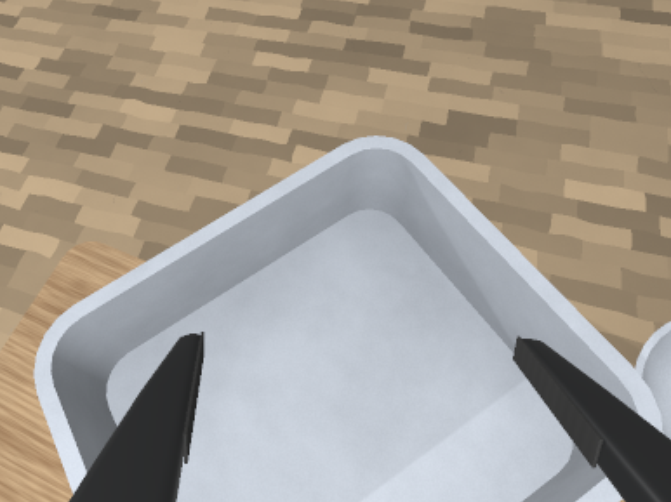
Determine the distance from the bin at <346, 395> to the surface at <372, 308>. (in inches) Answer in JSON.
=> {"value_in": 1.8}
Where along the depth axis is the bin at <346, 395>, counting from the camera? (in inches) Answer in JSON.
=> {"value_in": 10.6}
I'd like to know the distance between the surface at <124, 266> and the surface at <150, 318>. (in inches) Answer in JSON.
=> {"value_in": 2.1}
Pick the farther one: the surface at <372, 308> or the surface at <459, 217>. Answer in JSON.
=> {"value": "surface at <372, 308>"}
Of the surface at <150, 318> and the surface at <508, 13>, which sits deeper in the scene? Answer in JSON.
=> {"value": "surface at <508, 13>"}
